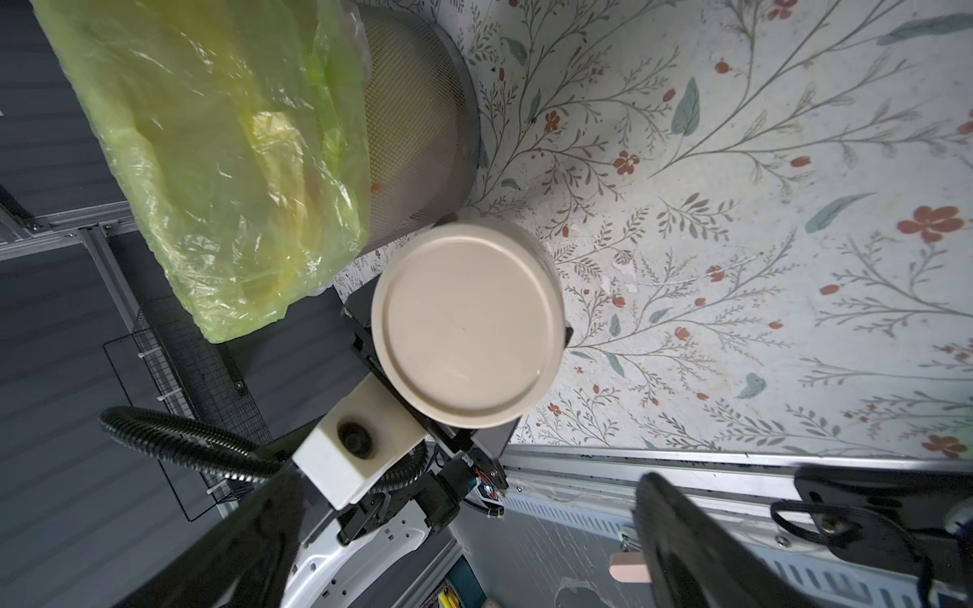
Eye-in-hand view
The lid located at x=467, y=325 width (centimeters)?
7.9
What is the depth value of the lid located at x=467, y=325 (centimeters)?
13.5
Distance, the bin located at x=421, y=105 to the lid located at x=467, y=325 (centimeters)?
25.3
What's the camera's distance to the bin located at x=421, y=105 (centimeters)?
31.2
